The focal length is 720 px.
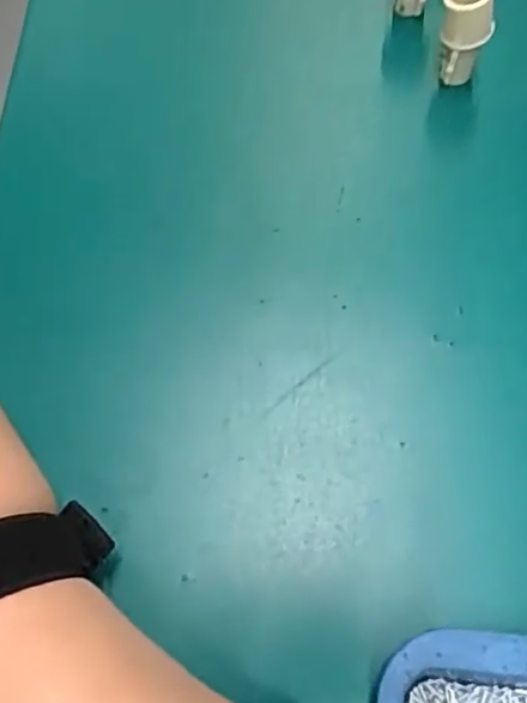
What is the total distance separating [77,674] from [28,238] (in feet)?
2.225

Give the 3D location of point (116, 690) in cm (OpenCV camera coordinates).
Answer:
(-3.9, 9.0, 18.4)

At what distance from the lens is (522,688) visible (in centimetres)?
23.1

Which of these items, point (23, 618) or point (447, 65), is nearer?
point (23, 618)

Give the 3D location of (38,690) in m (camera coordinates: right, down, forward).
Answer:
(-0.057, 0.086, 0.175)

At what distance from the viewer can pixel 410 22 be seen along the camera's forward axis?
33.5cm

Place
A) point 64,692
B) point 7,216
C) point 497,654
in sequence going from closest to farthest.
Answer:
point 64,692 < point 497,654 < point 7,216

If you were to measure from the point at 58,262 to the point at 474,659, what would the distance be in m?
0.685

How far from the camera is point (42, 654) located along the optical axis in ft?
0.593

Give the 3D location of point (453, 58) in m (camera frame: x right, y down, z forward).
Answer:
(0.077, -0.119, 0.305)

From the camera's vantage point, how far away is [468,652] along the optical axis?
218mm

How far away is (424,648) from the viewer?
0.218m

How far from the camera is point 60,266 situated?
2.625 feet

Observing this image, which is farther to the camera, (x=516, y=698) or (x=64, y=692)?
(x=516, y=698)

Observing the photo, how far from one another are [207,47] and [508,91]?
2.459 ft

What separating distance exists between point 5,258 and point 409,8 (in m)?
0.597

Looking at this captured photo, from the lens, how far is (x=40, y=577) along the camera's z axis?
19.7cm

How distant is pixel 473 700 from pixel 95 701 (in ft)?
0.404

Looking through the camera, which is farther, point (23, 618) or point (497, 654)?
point (497, 654)

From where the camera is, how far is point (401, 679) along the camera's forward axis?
215 millimetres

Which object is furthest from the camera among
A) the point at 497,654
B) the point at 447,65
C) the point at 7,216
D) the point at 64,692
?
the point at 7,216

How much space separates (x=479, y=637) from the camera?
219 mm
